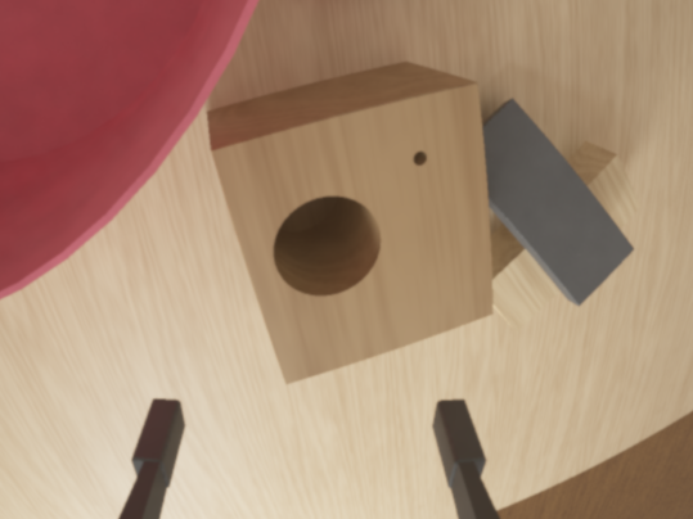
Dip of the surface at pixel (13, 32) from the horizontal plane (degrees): 0
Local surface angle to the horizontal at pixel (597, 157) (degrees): 90
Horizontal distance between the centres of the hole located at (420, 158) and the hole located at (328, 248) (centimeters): 4.8
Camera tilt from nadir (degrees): 32
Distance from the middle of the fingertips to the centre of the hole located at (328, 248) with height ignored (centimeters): 2.6
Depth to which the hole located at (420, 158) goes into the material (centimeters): 0.8
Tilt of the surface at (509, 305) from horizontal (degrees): 0
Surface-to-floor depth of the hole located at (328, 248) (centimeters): 6.4
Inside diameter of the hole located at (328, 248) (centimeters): 4.2
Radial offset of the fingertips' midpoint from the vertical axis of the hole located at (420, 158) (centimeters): 7.4
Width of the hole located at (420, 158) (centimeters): 0.6
